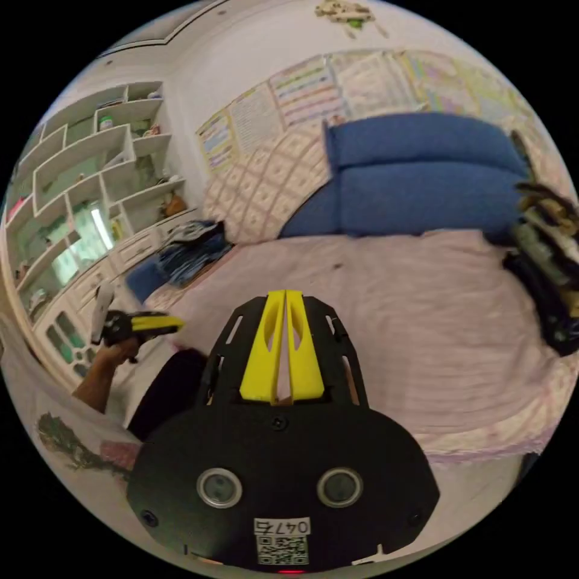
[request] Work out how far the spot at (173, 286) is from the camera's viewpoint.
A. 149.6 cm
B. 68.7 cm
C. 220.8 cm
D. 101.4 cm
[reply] D. 101.4 cm
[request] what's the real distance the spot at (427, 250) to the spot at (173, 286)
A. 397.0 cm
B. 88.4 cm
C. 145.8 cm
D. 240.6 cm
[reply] C. 145.8 cm
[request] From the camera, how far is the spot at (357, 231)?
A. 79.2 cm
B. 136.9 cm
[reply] A. 79.2 cm
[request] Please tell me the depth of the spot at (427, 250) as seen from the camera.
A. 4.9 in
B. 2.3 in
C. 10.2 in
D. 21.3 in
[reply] D. 21.3 in
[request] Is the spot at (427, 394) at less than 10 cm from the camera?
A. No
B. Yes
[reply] A. No
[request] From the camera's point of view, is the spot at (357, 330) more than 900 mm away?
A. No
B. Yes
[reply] A. No
